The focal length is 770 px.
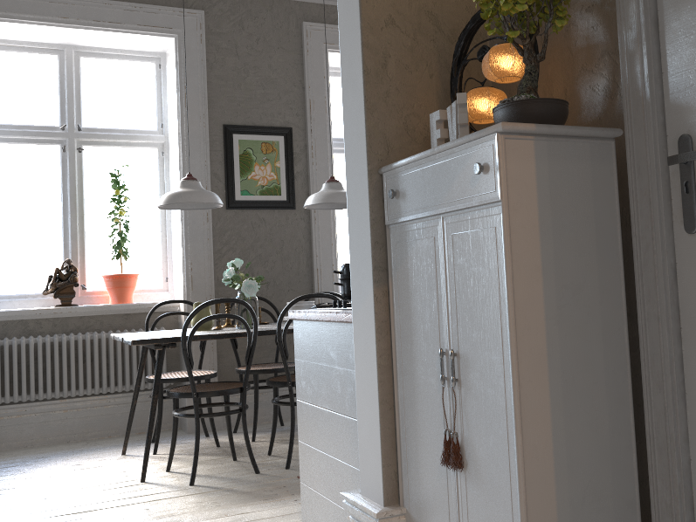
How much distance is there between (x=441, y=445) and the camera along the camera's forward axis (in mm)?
2047

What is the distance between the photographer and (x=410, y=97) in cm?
239

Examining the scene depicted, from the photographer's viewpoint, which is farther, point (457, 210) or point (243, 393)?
point (243, 393)

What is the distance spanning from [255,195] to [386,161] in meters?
3.44

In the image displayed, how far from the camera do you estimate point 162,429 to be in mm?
5547

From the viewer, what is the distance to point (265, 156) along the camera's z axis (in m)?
5.73

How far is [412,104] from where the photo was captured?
7.83ft

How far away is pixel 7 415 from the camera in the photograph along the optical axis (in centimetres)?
518

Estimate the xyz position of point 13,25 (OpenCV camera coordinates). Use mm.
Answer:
(-2193, -1548, 5178)

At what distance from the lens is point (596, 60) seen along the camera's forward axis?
2033 millimetres

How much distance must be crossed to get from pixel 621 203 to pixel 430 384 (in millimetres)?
697

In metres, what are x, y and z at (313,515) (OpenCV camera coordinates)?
(-0.13, 0.98, 3.01)

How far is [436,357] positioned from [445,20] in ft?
3.62

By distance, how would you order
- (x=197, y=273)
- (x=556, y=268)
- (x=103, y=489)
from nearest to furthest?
(x=556, y=268)
(x=103, y=489)
(x=197, y=273)

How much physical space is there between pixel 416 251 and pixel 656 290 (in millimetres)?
647

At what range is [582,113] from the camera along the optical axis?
6.86ft

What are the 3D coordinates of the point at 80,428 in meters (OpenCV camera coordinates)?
(-1.79, 1.12, 5.36)

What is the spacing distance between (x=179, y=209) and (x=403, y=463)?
2879 mm

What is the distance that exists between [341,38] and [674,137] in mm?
1148

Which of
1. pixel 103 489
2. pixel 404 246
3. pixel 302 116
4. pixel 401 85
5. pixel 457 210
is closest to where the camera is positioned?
pixel 457 210

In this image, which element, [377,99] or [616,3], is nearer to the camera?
[616,3]

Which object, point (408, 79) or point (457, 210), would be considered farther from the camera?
point (408, 79)

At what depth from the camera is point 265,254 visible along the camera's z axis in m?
5.69
